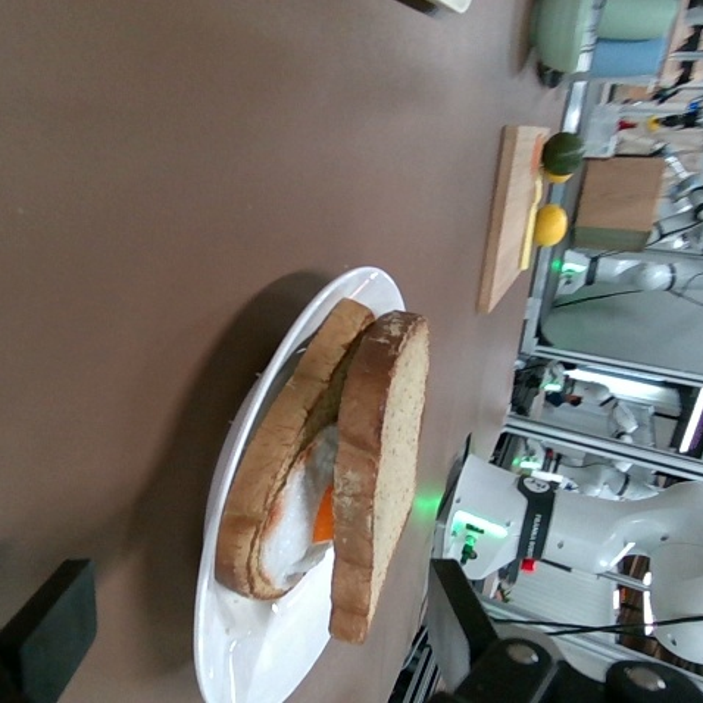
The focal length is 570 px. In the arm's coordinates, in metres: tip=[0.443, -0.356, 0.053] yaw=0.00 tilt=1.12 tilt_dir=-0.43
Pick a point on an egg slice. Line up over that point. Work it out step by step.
Egg slice: pixel (294, 512)
Where the gripper would land: (109, 507)
Offset right in the picture ≈ 0.065 m
Offset up in the picture ≈ -0.042 m
Picture right, in the arm's axes = (cos(yaw), sin(yaw)) = (cos(0.00), sin(0.00)) = (1.000, 0.000)
Picture up, in the arm's axes = (-sin(yaw), cos(yaw)) = (0.000, 1.000)
Move = offset right * picture right + offset up * picture up = 0.065 * (1.000, 0.000) + (-0.042) * (0.000, 1.000) = (0.065, -0.042) m
Target = tip + move = (0.443, -0.356) + (0.065, -0.042) = (0.508, -0.398) m
Distance to move = sqrt(0.065^2 + (-0.042)^2) = 0.077 m
Lined up to begin with (within 0.02 m)? 0.077 >= 0.02, so no
